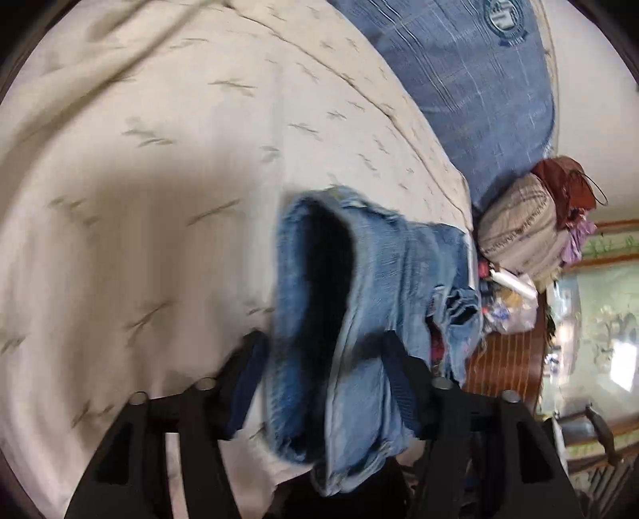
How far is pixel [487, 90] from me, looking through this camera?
303mm

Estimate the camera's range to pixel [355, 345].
112mm

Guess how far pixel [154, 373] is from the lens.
80mm

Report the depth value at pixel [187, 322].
95mm

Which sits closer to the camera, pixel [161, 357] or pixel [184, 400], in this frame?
Pixel [184, 400]

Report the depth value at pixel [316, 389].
128mm

